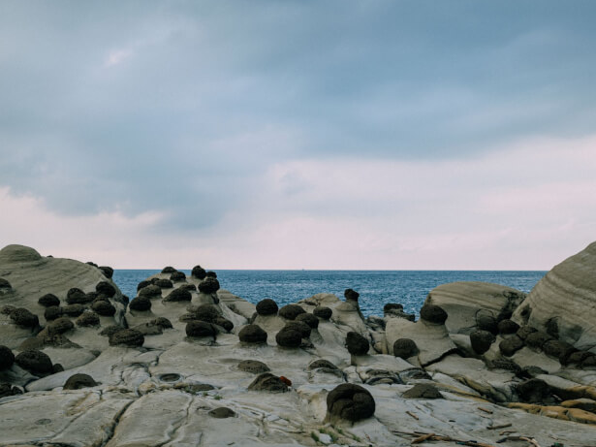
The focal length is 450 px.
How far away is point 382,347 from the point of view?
52.7ft

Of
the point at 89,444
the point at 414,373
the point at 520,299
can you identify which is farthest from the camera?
the point at 520,299

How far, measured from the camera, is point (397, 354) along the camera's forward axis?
1387 cm

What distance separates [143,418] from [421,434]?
13.9 ft

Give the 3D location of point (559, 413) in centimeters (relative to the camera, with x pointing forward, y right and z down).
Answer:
(844, 479, 349)

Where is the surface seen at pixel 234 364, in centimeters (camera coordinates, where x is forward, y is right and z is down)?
(1125, -162, 356)

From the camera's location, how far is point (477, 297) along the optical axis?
62.8 feet

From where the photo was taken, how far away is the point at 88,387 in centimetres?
879

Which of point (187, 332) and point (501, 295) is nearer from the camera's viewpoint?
point (187, 332)

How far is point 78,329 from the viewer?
536 inches

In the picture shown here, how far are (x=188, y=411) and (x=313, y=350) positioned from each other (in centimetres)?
630

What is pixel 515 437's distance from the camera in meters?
6.84

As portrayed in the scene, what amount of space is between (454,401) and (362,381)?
2.69m

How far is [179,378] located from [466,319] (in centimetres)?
1242

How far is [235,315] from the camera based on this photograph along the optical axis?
63.6 ft

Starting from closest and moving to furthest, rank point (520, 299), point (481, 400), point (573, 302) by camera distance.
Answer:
point (481, 400) → point (573, 302) → point (520, 299)

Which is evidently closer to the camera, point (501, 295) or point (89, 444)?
point (89, 444)

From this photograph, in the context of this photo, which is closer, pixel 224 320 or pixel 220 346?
pixel 220 346

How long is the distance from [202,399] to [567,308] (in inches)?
468

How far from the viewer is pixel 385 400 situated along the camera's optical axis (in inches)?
337

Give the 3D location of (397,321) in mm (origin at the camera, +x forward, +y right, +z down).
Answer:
(16665, 3658, 3614)

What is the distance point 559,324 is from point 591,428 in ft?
23.9

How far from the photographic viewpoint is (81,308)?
582 inches
